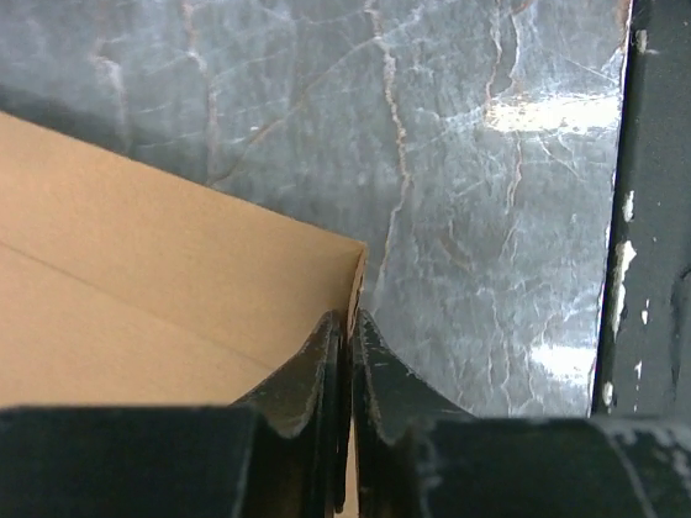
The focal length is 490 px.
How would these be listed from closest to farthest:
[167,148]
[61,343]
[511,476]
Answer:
[511,476] → [167,148] → [61,343]

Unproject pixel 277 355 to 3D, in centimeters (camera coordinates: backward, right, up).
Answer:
(-17.5, -2.5, -3.5)

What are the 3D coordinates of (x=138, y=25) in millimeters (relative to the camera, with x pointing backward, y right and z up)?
(-182, -78, 88)

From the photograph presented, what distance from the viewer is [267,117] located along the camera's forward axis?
0.565 ft

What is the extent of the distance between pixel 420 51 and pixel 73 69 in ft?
0.45

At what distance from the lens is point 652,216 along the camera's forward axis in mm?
141

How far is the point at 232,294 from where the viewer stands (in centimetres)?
17.3

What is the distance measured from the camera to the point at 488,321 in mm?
160

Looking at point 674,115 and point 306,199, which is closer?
point 674,115

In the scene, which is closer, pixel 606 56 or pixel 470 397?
pixel 606 56

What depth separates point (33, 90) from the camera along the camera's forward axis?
201 millimetres

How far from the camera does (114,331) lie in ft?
0.64

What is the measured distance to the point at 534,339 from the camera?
0.16 meters

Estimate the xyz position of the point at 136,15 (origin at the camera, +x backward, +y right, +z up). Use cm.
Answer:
(-18.2, -7.9, 9.2)

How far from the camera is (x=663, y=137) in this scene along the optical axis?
137mm

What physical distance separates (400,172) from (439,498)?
13.9 cm

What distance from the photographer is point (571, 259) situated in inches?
5.89

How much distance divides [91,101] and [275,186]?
8.6 centimetres

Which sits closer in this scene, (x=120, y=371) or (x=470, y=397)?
(x=470, y=397)

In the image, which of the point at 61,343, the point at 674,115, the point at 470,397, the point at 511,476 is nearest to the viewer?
the point at 511,476

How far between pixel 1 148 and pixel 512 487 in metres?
0.22

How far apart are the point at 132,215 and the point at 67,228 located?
0.03 meters

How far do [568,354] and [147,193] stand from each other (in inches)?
6.01
